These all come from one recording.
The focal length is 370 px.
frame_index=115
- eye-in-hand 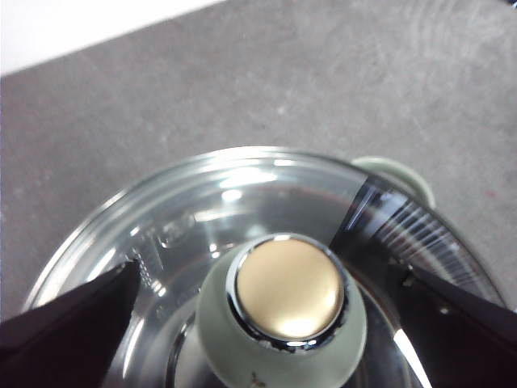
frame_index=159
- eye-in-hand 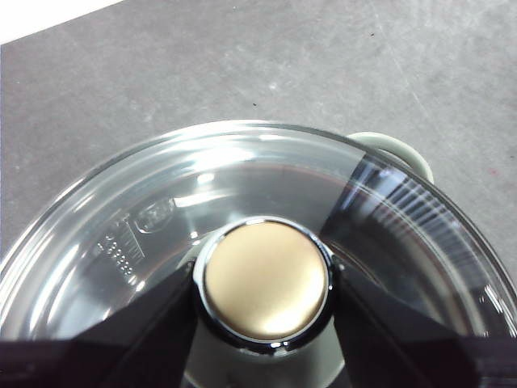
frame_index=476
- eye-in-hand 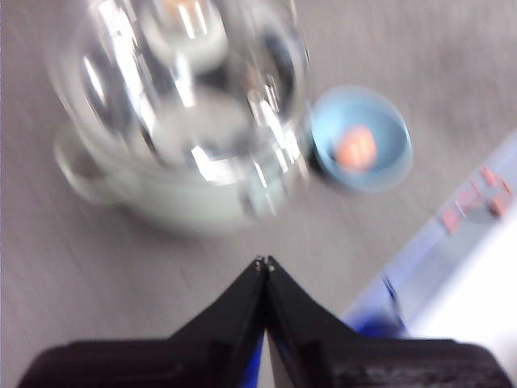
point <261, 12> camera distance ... 403 mm
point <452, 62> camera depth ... 578 mm
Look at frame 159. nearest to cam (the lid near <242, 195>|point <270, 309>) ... point <270, 309>
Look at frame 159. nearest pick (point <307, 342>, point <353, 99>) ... point <307, 342>
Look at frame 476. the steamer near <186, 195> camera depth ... 340 mm
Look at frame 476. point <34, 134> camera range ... 466 mm
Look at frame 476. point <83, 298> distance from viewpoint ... 390 mm
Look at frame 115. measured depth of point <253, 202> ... 238 mm
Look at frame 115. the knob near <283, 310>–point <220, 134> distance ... 340 mm
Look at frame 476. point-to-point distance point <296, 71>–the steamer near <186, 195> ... 171 mm
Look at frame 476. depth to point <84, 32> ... 347 mm
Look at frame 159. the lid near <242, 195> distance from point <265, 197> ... 13 mm
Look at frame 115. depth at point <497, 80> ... 539 mm
